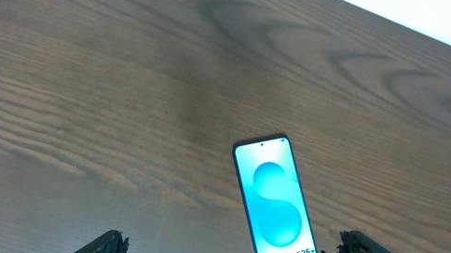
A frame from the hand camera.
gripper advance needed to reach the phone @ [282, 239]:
20.0 centimeters
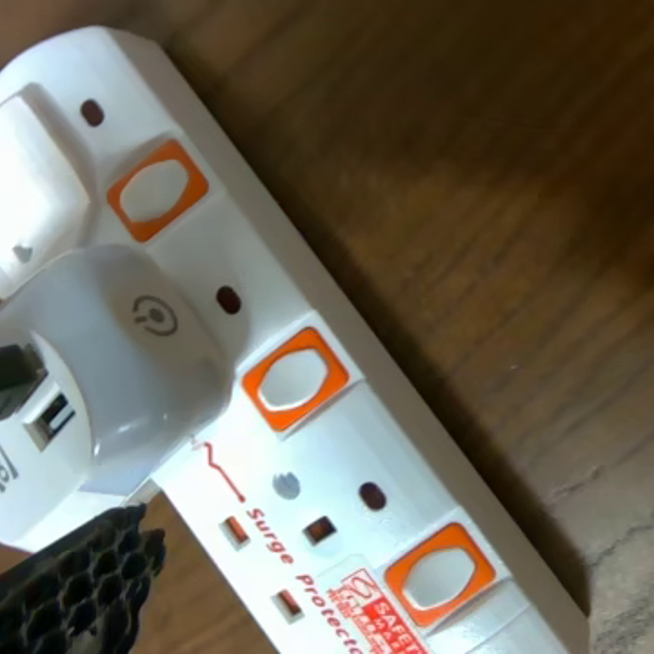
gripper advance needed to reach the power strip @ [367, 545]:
2.8 centimeters
